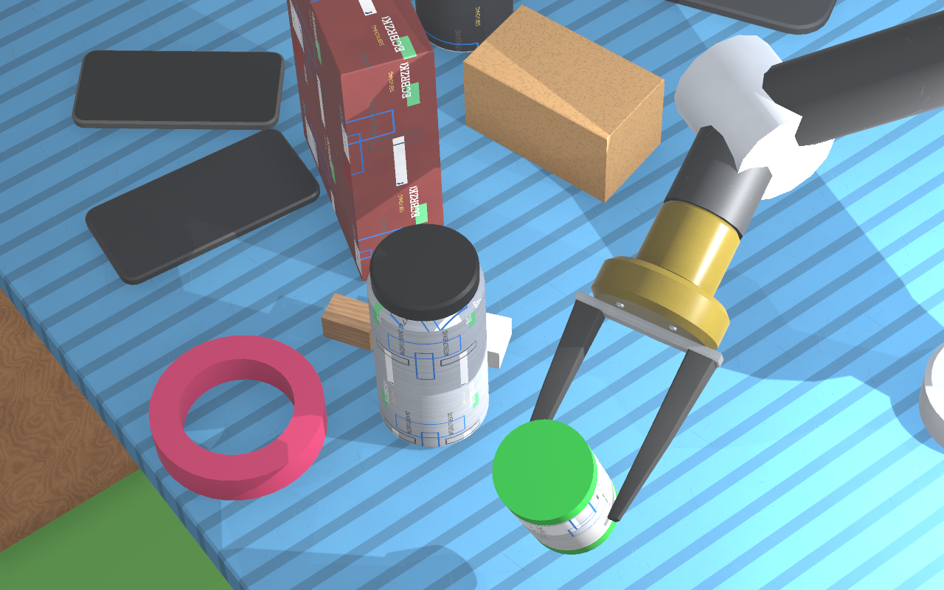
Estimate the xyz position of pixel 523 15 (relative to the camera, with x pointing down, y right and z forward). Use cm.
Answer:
(-20.2, 3.7, 157.4)

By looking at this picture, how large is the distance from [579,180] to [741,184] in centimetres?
29.6

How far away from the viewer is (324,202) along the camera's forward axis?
1.564 meters

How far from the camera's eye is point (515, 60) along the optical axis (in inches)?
60.93

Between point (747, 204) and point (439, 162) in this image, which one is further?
point (439, 162)

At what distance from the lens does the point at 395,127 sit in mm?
1406

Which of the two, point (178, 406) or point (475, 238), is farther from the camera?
point (475, 238)

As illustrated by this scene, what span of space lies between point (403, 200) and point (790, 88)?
31.3 cm

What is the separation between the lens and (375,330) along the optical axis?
4.456ft

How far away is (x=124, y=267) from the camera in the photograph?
4.994 ft

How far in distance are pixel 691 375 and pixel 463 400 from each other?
7.58 inches

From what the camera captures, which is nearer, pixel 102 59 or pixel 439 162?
pixel 439 162

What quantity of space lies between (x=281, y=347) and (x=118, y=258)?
151 millimetres

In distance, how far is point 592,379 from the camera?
4.806 ft

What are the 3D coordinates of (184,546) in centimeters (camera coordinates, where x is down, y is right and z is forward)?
(28.5, -32.5, 247.4)

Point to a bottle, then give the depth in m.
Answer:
[554,486], 1.184 m

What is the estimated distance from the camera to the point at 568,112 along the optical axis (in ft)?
4.975

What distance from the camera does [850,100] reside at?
1.242m
